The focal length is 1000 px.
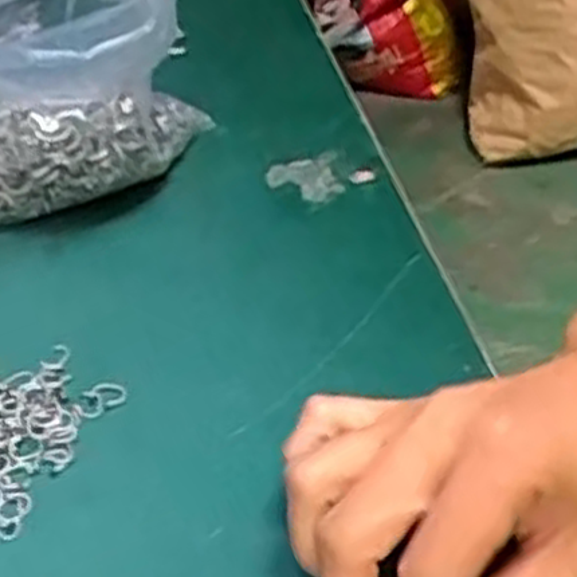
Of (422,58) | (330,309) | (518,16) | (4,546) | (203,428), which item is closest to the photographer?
(4,546)

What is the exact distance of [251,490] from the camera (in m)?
0.321

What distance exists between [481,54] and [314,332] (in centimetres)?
136.7

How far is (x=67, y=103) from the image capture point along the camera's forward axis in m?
0.401

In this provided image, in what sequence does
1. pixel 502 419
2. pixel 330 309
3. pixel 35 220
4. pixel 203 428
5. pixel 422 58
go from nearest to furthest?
pixel 502 419, pixel 203 428, pixel 330 309, pixel 35 220, pixel 422 58

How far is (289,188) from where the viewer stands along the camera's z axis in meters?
0.440

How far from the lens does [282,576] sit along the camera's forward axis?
0.978ft

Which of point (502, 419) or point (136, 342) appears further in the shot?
point (136, 342)

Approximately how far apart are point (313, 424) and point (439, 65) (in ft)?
5.370

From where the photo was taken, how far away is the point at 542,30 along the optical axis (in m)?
1.583

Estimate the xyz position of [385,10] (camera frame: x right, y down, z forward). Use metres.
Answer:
(0.162, -0.470, 1.768)

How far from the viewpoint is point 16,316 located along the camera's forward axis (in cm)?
38.3

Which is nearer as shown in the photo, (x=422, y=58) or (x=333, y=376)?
(x=333, y=376)

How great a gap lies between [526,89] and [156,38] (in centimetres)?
131.1

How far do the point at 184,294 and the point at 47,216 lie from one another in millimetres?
79

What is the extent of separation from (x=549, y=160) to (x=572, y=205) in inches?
4.67

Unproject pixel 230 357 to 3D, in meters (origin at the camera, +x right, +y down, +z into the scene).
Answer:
(-0.021, 0.025, 0.364)

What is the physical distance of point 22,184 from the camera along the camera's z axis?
41.1cm

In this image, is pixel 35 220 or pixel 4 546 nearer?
pixel 4 546

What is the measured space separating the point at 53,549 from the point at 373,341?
0.454 ft

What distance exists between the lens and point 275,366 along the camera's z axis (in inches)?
14.21

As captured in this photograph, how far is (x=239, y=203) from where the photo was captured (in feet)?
1.427

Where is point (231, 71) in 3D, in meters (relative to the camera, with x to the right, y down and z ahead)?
(-0.029, -0.106, 0.503)
